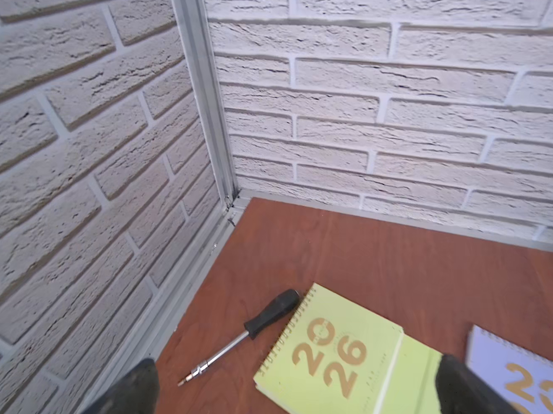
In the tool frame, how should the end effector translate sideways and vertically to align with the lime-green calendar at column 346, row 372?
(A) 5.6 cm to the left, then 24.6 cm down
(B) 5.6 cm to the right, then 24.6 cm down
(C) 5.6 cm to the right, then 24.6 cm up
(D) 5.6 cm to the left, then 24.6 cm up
B
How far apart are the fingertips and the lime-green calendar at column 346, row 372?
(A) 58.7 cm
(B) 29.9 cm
B
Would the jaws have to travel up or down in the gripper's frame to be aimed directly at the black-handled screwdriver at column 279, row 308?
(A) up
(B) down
B
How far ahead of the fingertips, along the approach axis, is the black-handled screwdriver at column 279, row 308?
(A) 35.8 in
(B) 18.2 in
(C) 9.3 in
C
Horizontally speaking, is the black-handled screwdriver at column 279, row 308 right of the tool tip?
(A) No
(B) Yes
A
